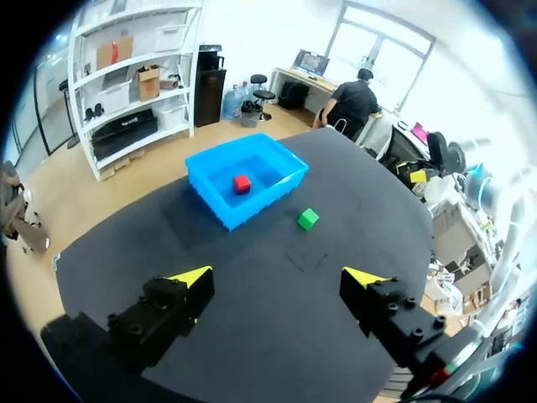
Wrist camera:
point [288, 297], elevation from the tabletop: 0 millimeters
